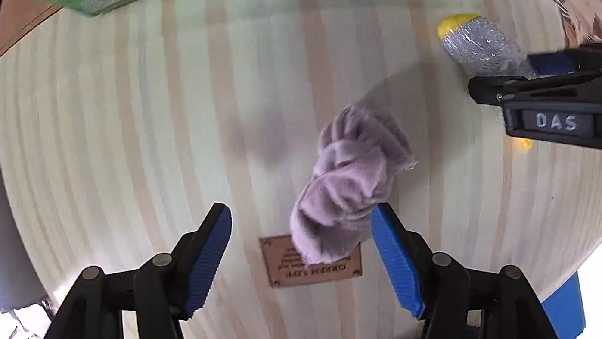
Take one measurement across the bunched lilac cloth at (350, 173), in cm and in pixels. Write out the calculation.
Real size ≈ 11.0 cm
Edges: (298, 253), (390, 115)
Size in pixels = sqrt((390 - 298)^2 + (253 - 115)^2) = 166 px
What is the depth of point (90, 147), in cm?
16.5
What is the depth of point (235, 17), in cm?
15.8
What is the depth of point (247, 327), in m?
0.19
